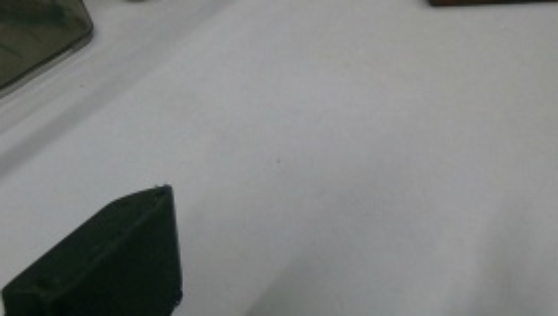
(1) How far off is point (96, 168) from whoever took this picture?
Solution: 6.1in.
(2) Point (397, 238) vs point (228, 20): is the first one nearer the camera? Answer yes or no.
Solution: Yes.
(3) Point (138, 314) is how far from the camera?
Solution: 3.1in.
